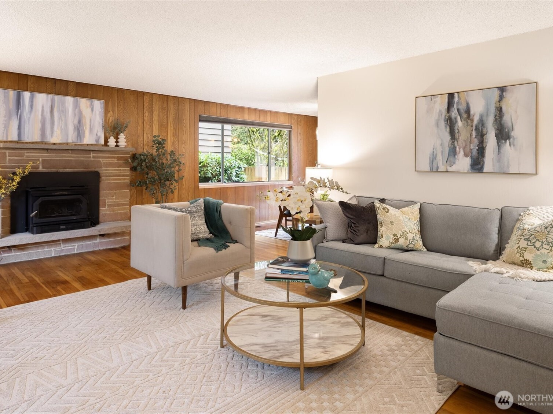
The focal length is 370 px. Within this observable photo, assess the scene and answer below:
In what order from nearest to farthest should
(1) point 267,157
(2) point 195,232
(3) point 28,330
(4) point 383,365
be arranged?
(4) point 383,365 < (3) point 28,330 < (2) point 195,232 < (1) point 267,157

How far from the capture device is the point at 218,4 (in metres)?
2.75

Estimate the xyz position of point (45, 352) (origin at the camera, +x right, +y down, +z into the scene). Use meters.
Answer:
(-1.51, 0.95, 2.37)

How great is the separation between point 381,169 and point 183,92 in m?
3.47

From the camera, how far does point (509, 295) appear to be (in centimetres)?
207

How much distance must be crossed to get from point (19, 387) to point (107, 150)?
4.02 meters

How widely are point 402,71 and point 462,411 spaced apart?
341 cm

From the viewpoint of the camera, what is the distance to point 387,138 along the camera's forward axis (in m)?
4.25

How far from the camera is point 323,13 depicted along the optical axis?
2.91 metres

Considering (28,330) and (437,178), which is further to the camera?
(437,178)

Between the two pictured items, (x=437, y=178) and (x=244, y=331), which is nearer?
(x=244, y=331)

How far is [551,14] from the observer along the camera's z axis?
2892 mm

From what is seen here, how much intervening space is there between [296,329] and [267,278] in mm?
433

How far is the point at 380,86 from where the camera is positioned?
428 cm

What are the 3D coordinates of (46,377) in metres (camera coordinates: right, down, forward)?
(-1.33, 0.98, 2.09)

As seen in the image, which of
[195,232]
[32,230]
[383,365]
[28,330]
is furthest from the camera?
[32,230]

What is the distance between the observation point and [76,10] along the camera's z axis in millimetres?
2842

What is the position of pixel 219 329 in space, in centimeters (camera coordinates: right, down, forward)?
(-43, 92, 273)

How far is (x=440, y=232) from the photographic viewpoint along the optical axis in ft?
10.7

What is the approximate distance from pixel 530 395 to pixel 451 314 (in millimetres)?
467

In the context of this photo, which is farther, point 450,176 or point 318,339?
point 450,176

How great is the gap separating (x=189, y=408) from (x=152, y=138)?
4973 millimetres

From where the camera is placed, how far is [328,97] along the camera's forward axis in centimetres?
484
